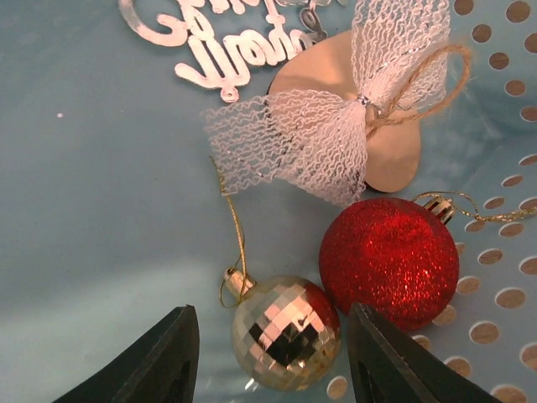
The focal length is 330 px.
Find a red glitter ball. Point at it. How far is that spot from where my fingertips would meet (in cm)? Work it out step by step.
Where the fingertips would meet: at (273, 324), depth ≈ 9.5 cm
Red glitter ball: at (388, 256), depth ≈ 10.4 cm
Forward = object depth − fingertip depth = 10.4 − 9.5 = 0.9 cm
Right of the fingertips ≈ 3.6 cm
Down from the fingertips ≈ -1.8 cm
Total distance = √(forward² + right² + down²) = √(0.9² + 3.6² + (-1.8)²) = 4.1 cm
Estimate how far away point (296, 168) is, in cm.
12.3
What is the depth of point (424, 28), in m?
0.116
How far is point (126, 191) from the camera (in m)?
0.122
